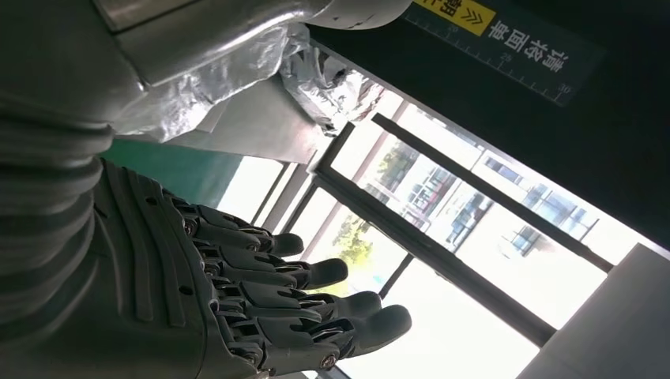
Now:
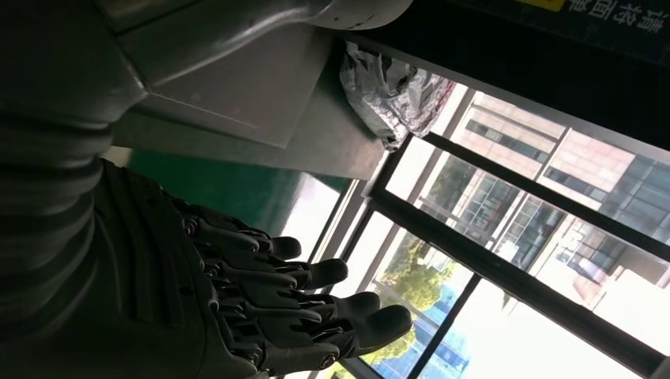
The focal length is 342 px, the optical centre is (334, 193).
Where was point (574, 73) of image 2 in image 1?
[486, 99]
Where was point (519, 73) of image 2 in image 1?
[439, 90]
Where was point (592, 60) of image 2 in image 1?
[503, 88]
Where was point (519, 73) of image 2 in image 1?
[439, 91]
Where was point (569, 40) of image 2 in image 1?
[486, 66]
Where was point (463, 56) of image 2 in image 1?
[390, 65]
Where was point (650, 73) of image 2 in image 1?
[547, 109]
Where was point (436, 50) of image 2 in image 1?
[365, 55]
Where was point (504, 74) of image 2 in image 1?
[426, 90]
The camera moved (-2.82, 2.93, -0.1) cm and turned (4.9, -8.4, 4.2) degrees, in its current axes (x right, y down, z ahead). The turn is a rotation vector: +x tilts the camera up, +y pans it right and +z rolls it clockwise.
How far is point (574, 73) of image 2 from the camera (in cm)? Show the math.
Match in image 1: (486, 99)
Lens distortion: small
With the camera's turn undone = (486, 99) rotated by (-4.9, 8.4, -4.2) degrees = (539, 110)
Shift in y = 110 - 73 = 37 px
Pixels from centre = 110 - 193 = -83 px
Depth = (focal length * move down - pixels from centre * move ahead) / shift = (342 * 2.93 - (-83) * (-0.1)) / 37 = (1002.06 - 8.3) / 37 = 993.76 / 37 = 26.9 cm
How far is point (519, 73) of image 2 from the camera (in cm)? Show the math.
Match in image 1: (439, 91)
Lens distortion: small
With the camera's turn undone = (439, 91) rotated by (-4.9, 8.4, -4.2) degrees = (486, 108)
Shift in y = 108 - 73 = 35 px
Pixels from centre = 108 - 193 = -85 px
Depth = (focal length * move down - pixels from centre * move ahead) / shift = (342 * 2.93 - (-85) * (-0.1)) / 35 = (1002.06 - 8.5) / 35 = 993.56 / 35 = 28.4 cm
